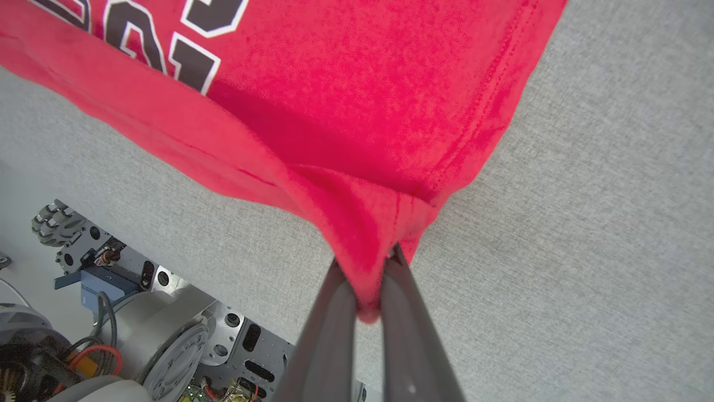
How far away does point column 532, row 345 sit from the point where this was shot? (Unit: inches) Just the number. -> 6.1
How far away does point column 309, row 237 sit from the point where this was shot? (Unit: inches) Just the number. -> 6.3
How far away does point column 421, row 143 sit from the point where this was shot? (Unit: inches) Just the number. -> 5.3
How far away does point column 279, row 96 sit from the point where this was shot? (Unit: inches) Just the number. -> 5.7
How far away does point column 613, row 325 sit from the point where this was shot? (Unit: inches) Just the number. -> 5.7
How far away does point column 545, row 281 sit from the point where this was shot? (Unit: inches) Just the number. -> 5.7
